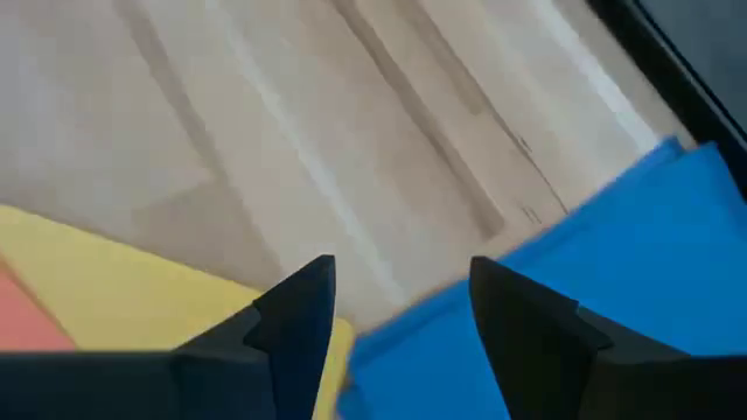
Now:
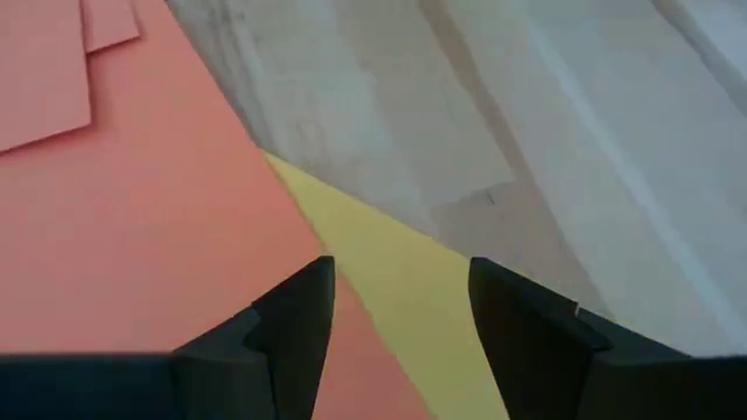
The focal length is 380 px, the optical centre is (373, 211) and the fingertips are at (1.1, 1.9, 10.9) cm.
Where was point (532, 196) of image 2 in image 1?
[226, 194]
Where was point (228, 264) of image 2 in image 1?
out of view
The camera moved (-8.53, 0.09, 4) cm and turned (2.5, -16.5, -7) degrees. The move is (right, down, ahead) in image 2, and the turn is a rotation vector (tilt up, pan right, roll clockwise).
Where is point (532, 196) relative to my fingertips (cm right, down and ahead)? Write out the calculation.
Match in image 1: (226, 194)
Lens distortion: small
Without the rotation = (226, 194) rotated by (-2.5, 16.5, 7) degrees = (344, 201)
Shift in x = 344 - 532 = -188 px
Pixels from centre = 344 - 373 = -29 px
Depth = (focal length · move right - pixels from centre · move ahead) / shift = (380 · (-8.53) - (-29) · 4) / (-188) = (-3241.4 - (-116)) / (-188) = -3125.4 / (-188) = 16.6 cm
Right of the camera = (x - centre x) · depth / focal length = (532 - 373) · 16.6 / 380 = 6.9 cm
Down from the camera = (y - centre y) · depth / focal length = (196 - 211) · 16.6 / 380 = -0.7 cm
From the fingertips = (right, down, depth) - fingertips = (6.9, -0.7, 16.6) - (1.1, 1.9, 10.9) = (5.8, -2.6, 5.7) cm
Between the fingers? no
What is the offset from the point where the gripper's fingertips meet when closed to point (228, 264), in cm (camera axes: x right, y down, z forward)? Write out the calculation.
Match in image 1: out of view, so can't triangulate
Depth by eye ≈ 15.4 cm
Right of the camera = (x - centre x) · depth / focal length = (228 - 373) · 15.4 / 380 = -5.9 cm
Down from the camera = (y - centre y) · depth / focal length = (264 - 211) · 15.4 / 380 = 2.1 cm
From the fingertips = (right, down, depth) - fingertips = (-5.9, 2.1, 15.4) - (1.1, 1.9, 10.9) = (-7.0, 0.2, 4.5) cm
Between the fingers? no
